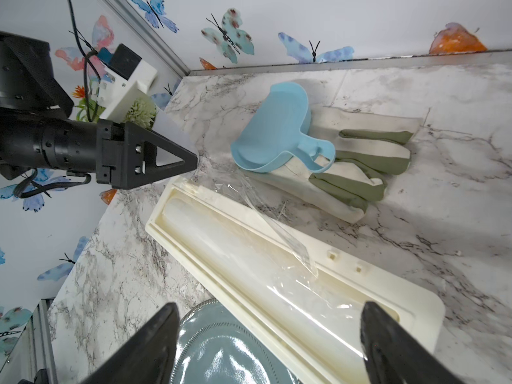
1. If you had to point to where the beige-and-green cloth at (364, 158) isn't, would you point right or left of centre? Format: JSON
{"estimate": "left"}
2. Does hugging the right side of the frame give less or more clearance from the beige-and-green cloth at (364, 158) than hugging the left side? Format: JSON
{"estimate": "less"}
